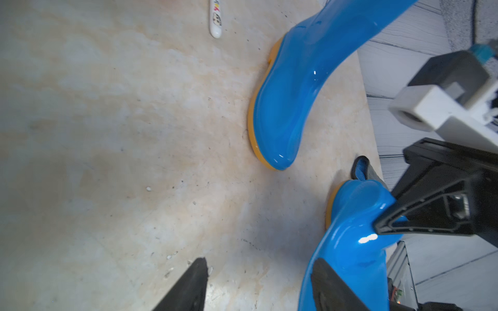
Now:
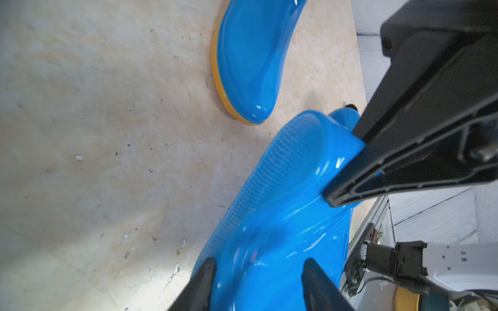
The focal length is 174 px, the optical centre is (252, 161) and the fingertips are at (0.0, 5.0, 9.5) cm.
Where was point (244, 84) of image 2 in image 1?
[273, 138]
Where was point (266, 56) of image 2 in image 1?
[292, 118]
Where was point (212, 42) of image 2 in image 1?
[250, 105]
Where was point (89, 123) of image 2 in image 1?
[160, 163]
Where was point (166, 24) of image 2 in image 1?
[219, 94]
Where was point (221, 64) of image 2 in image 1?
[256, 123]
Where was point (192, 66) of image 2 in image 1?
[233, 123]
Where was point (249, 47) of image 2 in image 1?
[278, 112]
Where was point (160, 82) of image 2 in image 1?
[210, 135]
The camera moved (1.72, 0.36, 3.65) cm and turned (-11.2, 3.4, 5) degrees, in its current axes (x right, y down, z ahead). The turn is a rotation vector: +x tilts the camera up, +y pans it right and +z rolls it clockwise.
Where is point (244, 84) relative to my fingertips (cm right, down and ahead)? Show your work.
In image 1: (273, 138)
Lens distortion: small, but non-square pixels can throw off triangulation
Depth: about 17.8 cm
Right of the camera: about -0.8 cm
Down from the camera: about -7.4 cm
From the fingertips = (right, down, depth) - fingertips = (-0.8, -7.4, 17.8) - (0.0, 5.0, 9.5) = (-0.8, -12.4, 8.3) cm
Between the fingers? no
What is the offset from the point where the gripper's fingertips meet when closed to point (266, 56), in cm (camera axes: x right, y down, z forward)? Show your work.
In image 1: (292, 118)
Lens distortion: small, but non-square pixels can throw off triangulation
Depth: about 18.0 cm
Right of the camera: about 1.4 cm
Down from the camera: about -10.2 cm
From the fingertips = (right, down, depth) - fingertips = (1.4, -10.2, 18.0) - (0.0, 5.0, 9.5) = (1.4, -15.2, 8.5) cm
Between the fingers? no
